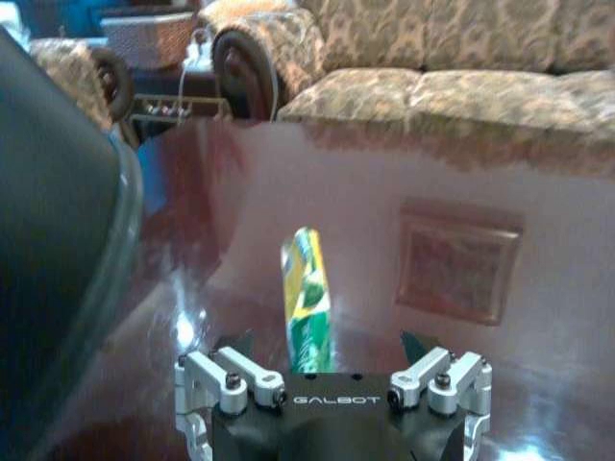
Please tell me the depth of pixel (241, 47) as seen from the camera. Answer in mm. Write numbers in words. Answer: one thousand three hundred eighteen millimetres
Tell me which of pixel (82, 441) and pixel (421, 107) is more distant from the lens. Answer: pixel (421, 107)
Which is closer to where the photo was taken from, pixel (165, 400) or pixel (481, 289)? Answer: pixel (165, 400)
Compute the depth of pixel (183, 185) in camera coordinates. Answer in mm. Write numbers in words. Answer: six hundred fifty-six millimetres
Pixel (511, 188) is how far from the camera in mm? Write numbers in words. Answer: five hundred fifty-five millimetres
